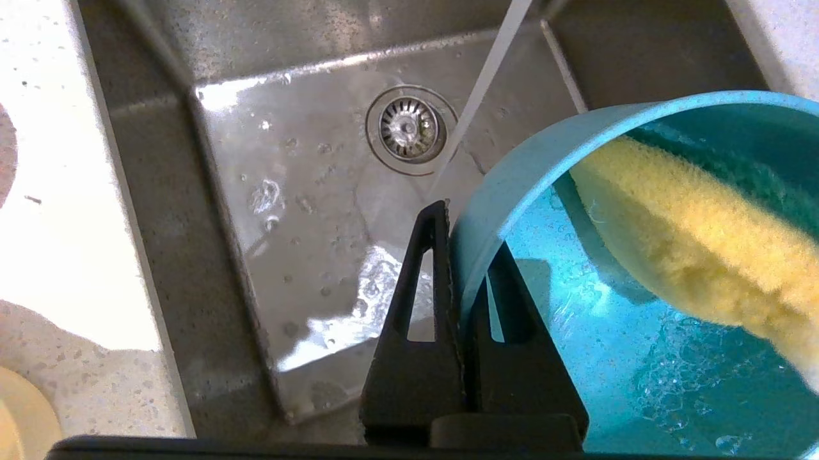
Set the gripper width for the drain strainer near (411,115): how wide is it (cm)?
9.8 centimetres
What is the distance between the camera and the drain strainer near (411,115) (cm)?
50.5 centimetres
